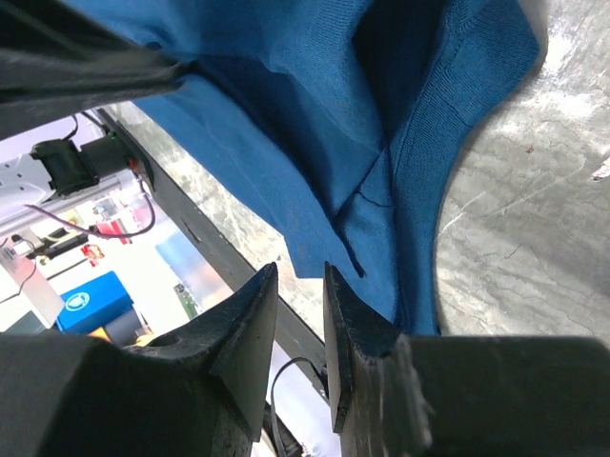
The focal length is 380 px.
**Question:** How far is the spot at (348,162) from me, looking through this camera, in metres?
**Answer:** 0.182 m

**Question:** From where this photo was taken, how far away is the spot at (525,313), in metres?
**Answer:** 0.155 m

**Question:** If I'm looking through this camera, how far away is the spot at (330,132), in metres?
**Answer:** 0.183 m

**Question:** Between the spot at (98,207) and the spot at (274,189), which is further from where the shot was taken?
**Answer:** the spot at (98,207)

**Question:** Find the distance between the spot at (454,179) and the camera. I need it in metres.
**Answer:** 0.150 m

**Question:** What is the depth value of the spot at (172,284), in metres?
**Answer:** 1.120 m

